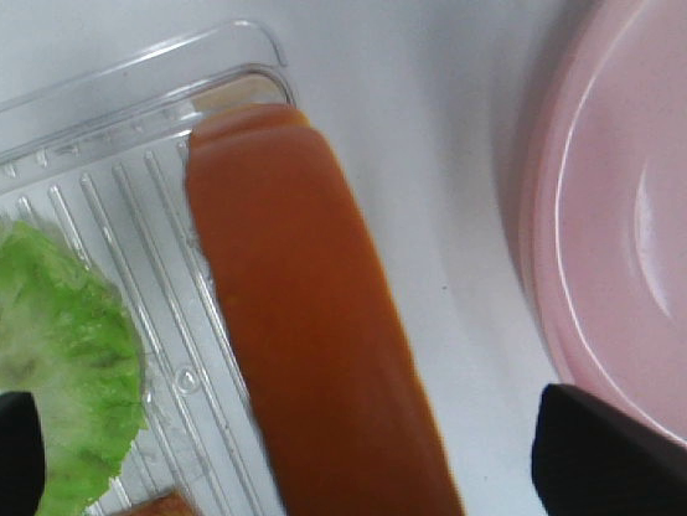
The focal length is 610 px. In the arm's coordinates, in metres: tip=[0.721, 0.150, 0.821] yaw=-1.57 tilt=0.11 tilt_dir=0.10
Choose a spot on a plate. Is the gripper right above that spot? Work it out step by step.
Plate: pixel (605, 189)
Spot straight below the gripper: (285, 297)
Error right in the image ~ 0.097 m
Error up in the image ~ 0.040 m
Image right, in the arm's axes = (cos(yaw), sin(yaw)) = (cos(-1.57), sin(-1.57)) = (0.001, -1.000)
Image up, in the arm's axes = (-sin(yaw), cos(yaw)) = (1.000, 0.001)
Move = error right * image right + error up * image up = 0.097 * (0.001, -1.000) + 0.040 * (1.000, 0.001) = (0.040, -0.097) m
New position = tip + move = (0.721, 0.150) + (0.040, -0.097) = (0.761, 0.053) m
Length of the move = sqrt(0.040**2 + (-0.097)**2) = 0.105 m
Lined up (within 0.02 m)? 0.105 >= 0.02, so no
